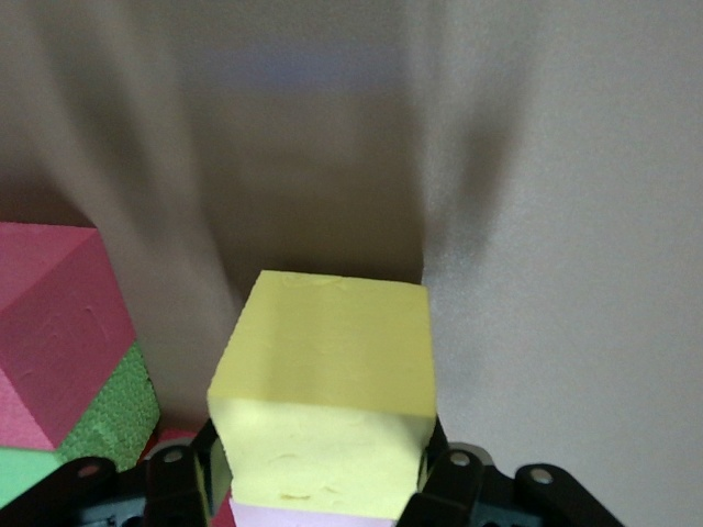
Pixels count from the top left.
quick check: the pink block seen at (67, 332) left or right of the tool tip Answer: Confirmed: left.
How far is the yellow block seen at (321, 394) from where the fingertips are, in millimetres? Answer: My estimate: 57 millimetres.
